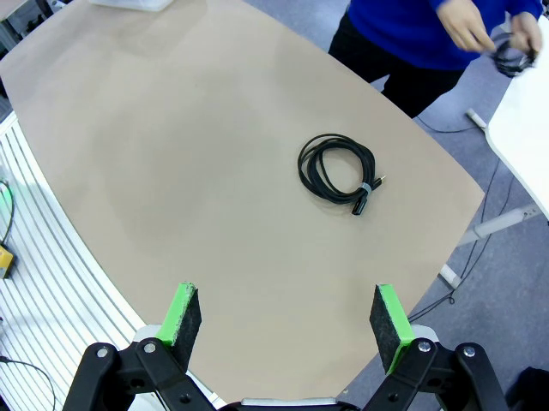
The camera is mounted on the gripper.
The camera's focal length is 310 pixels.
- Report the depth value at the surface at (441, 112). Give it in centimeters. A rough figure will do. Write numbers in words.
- one hundred sixty-three centimetres
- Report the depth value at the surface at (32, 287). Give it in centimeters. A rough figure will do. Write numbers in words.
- fifty-six centimetres
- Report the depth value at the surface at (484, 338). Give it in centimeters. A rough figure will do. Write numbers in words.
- one hundred twenty-six centimetres
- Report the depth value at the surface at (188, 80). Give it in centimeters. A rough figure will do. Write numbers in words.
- fifty-six centimetres
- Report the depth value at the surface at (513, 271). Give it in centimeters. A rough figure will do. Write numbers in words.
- one hundred thirty-six centimetres
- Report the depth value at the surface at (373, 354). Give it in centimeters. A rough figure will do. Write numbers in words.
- forty-four centimetres
